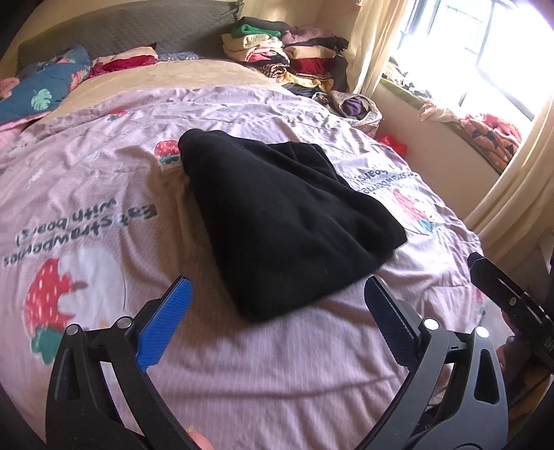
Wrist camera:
Between the point at (250, 190) and the pink strawberry-print bedspread seen at (277, 373), the distance is 0.157m.
The point at (402, 113) has a depth from the camera of 1.341m.
The camera's distance to the point at (124, 235) is greater than its distance to the pink strawberry-print bedspread seen at (277, 373) by 0.050m.
The camera's distance to the point at (321, 304) comes out to 0.187m.
The z-distance from the camera to the point at (437, 265) is 0.264m.
The 3D distance between the point at (402, 113) and the point at (391, 93) comes to 0.207m.
A straight line from the point at (134, 152) to the point at (437, 265) would be 0.516m long.
In camera coordinates, the point at (391, 93) has a depth of 1.363m.
